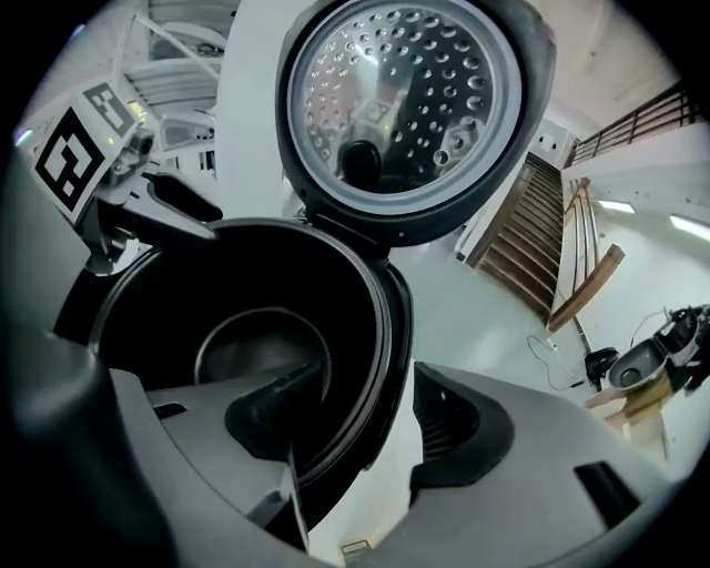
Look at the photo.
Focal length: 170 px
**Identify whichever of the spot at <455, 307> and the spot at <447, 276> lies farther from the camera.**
the spot at <447, 276>

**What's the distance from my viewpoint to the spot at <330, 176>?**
0.17 m

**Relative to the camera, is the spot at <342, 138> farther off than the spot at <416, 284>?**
no

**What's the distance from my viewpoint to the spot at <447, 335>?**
1.17 m

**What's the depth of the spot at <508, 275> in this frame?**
1.71 m

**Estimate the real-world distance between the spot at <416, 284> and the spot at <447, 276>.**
0.45 m

